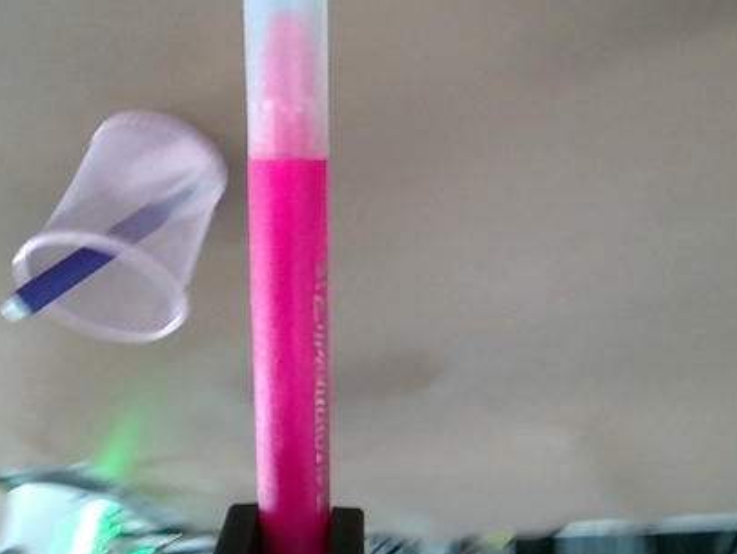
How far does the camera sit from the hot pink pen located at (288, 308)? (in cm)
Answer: 13.4
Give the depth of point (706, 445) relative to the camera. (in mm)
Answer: 601
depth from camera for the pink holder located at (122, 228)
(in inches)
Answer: 13.7
